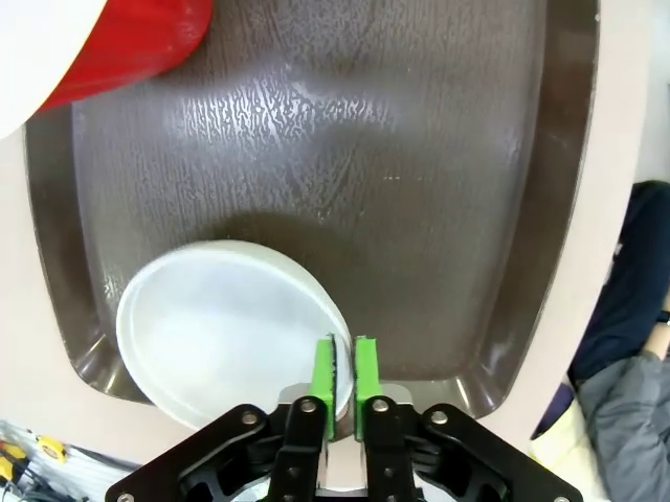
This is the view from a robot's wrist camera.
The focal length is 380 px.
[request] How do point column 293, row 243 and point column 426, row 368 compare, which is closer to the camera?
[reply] point column 293, row 243
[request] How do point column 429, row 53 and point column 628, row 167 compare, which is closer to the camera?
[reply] point column 429, row 53
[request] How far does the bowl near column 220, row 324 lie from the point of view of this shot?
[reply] around 17.4 centimeters
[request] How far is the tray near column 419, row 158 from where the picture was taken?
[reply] around 17.6 centimeters
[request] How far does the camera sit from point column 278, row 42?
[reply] around 15.2 centimeters
